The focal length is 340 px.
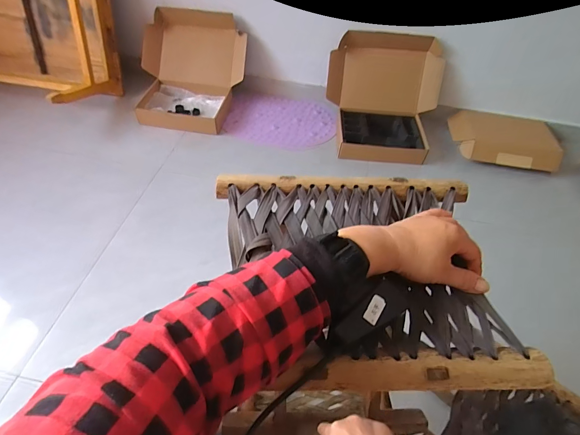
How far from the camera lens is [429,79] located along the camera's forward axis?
1545mm

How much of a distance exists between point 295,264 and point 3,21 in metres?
2.20

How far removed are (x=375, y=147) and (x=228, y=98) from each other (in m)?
0.70

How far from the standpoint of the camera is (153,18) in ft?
5.12

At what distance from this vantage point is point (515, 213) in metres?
1.58

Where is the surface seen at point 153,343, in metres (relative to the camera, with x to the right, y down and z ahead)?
(-0.083, 0.077, 0.207)

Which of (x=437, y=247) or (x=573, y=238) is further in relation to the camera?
(x=573, y=238)

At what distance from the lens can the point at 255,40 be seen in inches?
61.41

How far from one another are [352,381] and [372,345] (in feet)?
0.12

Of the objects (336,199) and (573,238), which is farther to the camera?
(573,238)

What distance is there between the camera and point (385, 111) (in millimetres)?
1605

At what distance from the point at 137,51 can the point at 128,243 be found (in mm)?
1028

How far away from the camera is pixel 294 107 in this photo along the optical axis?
67.10 inches

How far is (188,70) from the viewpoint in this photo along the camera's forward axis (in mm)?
1620

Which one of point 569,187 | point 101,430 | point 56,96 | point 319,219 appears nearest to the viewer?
point 101,430

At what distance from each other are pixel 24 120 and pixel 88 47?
41.1 centimetres

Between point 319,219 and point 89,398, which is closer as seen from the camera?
point 89,398

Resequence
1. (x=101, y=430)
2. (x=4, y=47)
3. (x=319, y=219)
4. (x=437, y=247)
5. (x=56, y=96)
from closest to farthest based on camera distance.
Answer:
(x=101, y=430), (x=437, y=247), (x=319, y=219), (x=56, y=96), (x=4, y=47)

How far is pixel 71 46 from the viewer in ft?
5.03

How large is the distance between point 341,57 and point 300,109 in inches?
12.21

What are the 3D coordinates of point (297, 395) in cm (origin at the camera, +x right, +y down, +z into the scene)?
(1.3, 28.9, 55.4)

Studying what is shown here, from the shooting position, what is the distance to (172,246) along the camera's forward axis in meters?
1.11

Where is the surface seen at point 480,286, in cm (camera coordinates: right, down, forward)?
(18.7, 6.7, 33.4)
